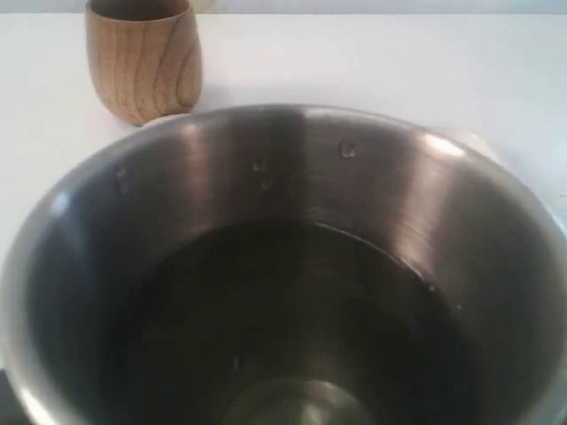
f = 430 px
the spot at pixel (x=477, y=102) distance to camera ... 38.0 cm
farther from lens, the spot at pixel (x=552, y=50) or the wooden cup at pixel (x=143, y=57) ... The spot at pixel (x=552, y=50)
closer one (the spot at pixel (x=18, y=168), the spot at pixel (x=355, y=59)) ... The spot at pixel (x=18, y=168)
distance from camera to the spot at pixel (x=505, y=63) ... 45.0 cm
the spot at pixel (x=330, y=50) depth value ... 44.8 cm
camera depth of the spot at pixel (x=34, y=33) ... 45.3 cm
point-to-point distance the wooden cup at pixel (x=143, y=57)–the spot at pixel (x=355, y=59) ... 23.2 cm
